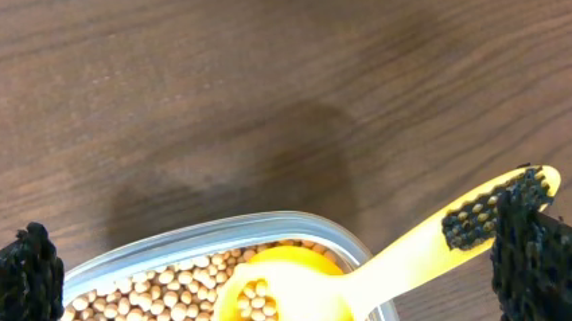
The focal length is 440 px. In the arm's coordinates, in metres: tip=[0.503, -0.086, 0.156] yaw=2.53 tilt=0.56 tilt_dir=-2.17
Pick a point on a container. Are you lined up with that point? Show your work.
Container: pixel (240, 231)
Going straight down, the gripper lands at: (263, 212)
Gap right in the image ≈ -0.010 m
Gap up in the image ≈ -0.008 m
Image right, in the arm's axes = (cos(yaw), sin(yaw)) = (cos(2.53), sin(2.53)) = (-0.819, 0.574)
Image up, in the arm's axes = (-sin(yaw), cos(yaw)) = (-0.574, -0.819)
Move = gap right × image right + gap up × image up = -0.010 × (-0.819, 0.574) + (-0.008) × (-0.574, -0.819) = (0.013, 0.001) m
Goal = tip + move = (0.503, -0.086) + (0.013, 0.001) = (0.516, -0.085) m
Length of the move = √(0.013² + 0.001²) = 0.013 m
Lined up (within 0.02 m)? 0.013 < 0.02, so yes
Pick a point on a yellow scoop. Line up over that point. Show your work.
Yellow scoop: pixel (326, 298)
Going straight down, the gripper lands at: (263, 212)
Gap right in the image ≈ 0.026 m
Gap up in the image ≈ -0.034 m
Image right, in the arm's axes = (cos(yaw), sin(yaw)) = (cos(2.53), sin(2.53)) = (-0.819, 0.574)
Image up, in the arm's axes = (-sin(yaw), cos(yaw)) = (-0.574, -0.819)
Move = gap right × image right + gap up × image up = 0.026 × (-0.819, 0.574) + (-0.034) × (-0.574, -0.819) = (-0.002, 0.043) m
Goal = tip + move = (0.503, -0.086) + (-0.002, 0.043) = (0.501, -0.043) m
Length of the move = √((-0.002)² + 0.043²) = 0.043 m
Already lined up (within 0.02 m)? 0.043 ≥ 0.02, so no
